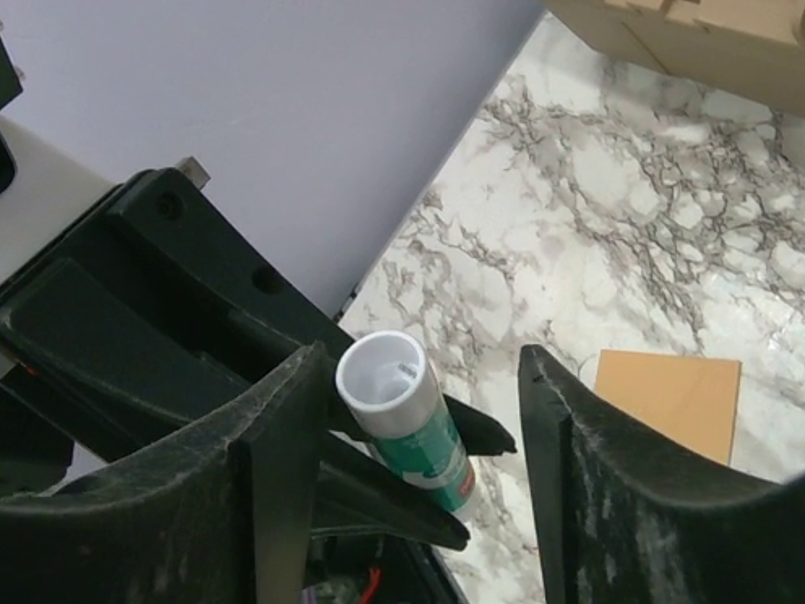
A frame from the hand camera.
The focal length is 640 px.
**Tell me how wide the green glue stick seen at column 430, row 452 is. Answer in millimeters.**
Maybe 20 millimeters.

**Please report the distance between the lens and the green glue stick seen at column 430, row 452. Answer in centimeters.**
Looks like 14.8 centimeters.

